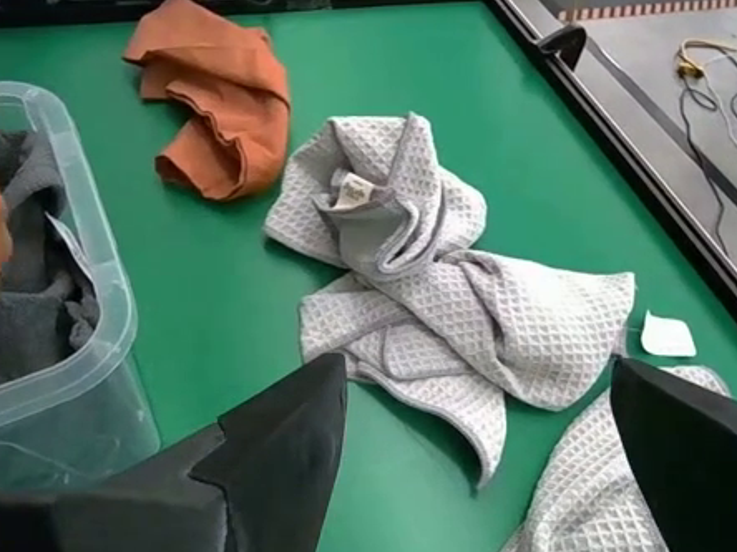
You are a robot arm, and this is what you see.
Find the depth of the light grey waffle towels at pixel (444,299). [m] Use a full sentence.
=> The z-distance from the camera to the light grey waffle towels at pixel (444,299) is 0.375 m.
Estimate how far from the lens the point at (691,304) is. [m] Use a full sentence.
=> The estimated depth of the point at (691,304) from the camera is 0.431 m.
I'm trying to tell which is farther from the camera, the point at (395,513) or the point at (664,479). Use a full sentence.
=> Between the point at (395,513) and the point at (664,479), the greater distance from the camera belongs to the point at (395,513).
So how far away from us is the point at (495,32) in this picture in m? Use a full sentence.
=> The range from the camera to the point at (495,32) is 0.669 m.
Please give distance of the point at (243,110) from the light grey waffle towels at pixel (444,299). [m] Reply in plain English.
=> Straight-line distance, the point at (243,110) to the light grey waffle towels at pixel (444,299): 0.253 m.
The point at (495,32) is how far from the point at (664,479) in m? Use a full sentence.
=> Going straight from the point at (664,479) to the point at (495,32) covers 0.688 m.
What is the direct line distance between the point at (317,95) and the point at (395,513) in m? Use a full sentence.
=> The segment joining the point at (317,95) and the point at (395,513) has a length of 0.412 m.
